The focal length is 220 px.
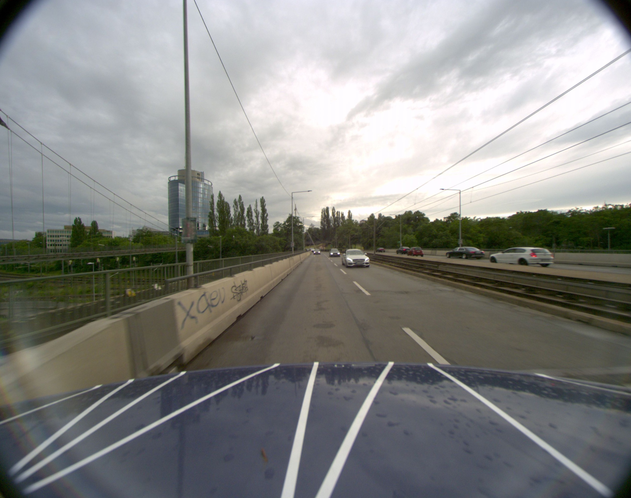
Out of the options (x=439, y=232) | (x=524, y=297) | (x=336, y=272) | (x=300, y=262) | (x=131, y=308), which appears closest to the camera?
(x=131, y=308)

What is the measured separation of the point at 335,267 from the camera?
794 inches

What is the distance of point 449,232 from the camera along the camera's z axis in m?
66.4

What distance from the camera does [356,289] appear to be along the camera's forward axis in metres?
9.22

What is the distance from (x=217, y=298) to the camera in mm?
4265

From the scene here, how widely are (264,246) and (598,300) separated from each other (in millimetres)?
69494

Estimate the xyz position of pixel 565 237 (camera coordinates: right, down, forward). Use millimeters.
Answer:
(77087, -4376, 68620)

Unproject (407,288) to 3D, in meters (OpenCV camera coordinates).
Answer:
(3.90, 1.57, 9.51)

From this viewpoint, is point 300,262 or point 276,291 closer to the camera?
point 276,291

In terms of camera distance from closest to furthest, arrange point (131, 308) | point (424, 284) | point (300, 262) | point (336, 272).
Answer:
point (131, 308) < point (424, 284) < point (336, 272) < point (300, 262)

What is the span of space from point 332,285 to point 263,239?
65.9 m

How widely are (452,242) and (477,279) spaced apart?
2470 inches

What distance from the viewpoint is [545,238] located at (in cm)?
7986

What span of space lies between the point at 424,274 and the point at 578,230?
9210cm

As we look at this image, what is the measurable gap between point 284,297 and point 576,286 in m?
12.7

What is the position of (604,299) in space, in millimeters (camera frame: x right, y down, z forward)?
(8419, 1407, 6475)

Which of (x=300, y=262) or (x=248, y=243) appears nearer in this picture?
(x=300, y=262)

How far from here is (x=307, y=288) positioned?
30.3 feet

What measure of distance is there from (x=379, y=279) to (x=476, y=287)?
173 inches

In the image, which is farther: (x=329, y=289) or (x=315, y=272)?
(x=315, y=272)

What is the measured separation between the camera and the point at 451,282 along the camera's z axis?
11788 mm

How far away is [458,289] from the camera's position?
8174mm

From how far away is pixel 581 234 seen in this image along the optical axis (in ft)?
216
